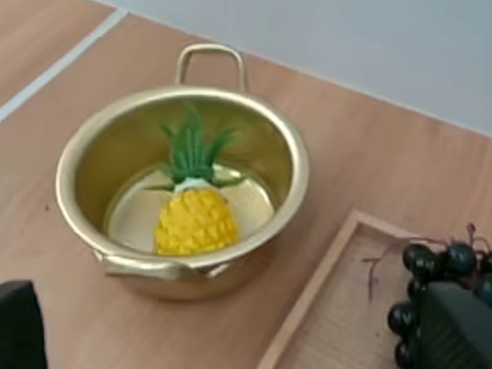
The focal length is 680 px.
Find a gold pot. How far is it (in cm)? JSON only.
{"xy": [111, 160], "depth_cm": 49.9}
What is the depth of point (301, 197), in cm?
44.1
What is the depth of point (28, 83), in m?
0.621
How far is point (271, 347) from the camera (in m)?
0.415
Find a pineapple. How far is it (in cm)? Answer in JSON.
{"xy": [195, 222], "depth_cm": 44.2}
